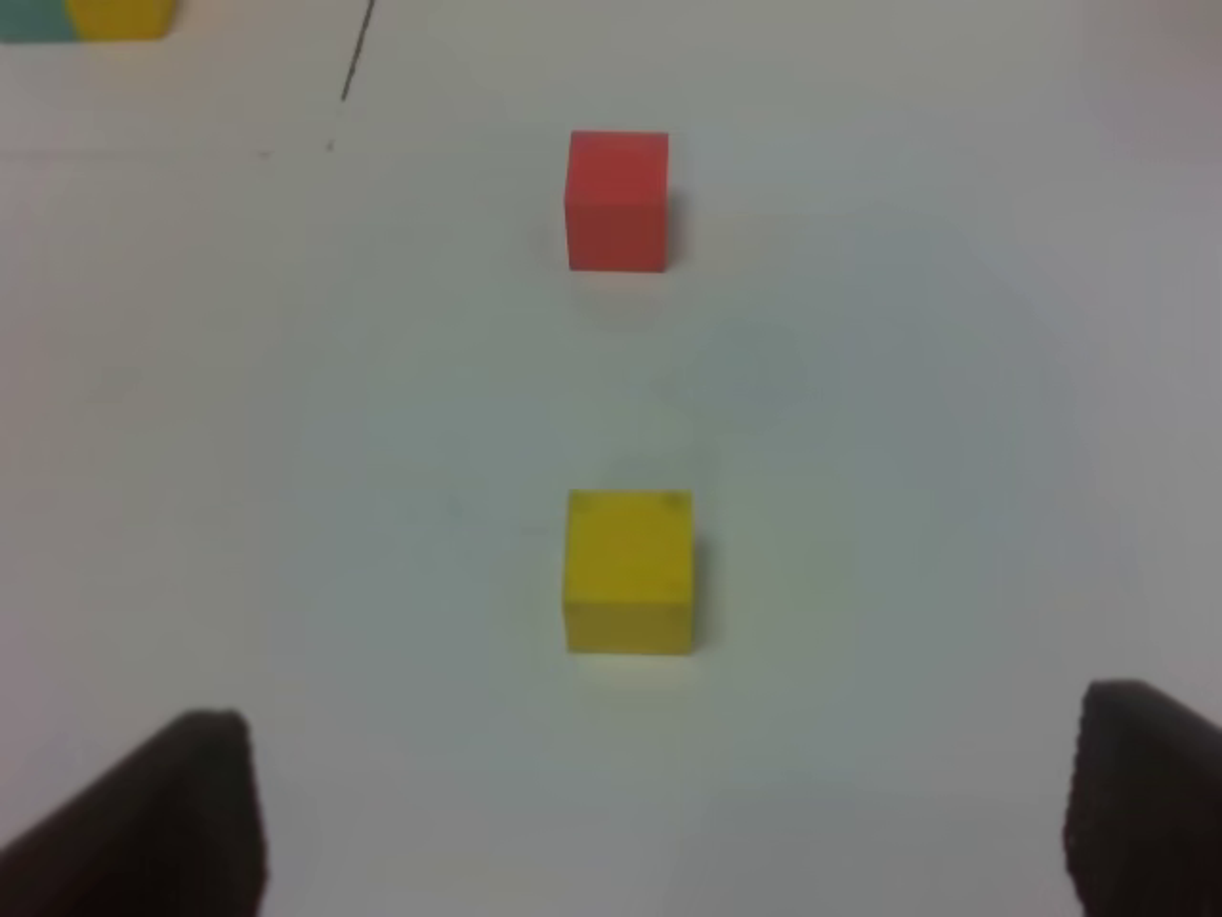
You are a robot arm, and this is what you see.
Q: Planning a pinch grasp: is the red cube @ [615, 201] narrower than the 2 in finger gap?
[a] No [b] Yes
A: b
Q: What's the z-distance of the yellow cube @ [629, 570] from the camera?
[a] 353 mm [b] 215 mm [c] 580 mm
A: a
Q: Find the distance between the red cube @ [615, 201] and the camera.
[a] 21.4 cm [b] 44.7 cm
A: b
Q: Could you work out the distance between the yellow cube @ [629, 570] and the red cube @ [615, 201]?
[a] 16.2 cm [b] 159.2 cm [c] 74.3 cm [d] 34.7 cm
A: a
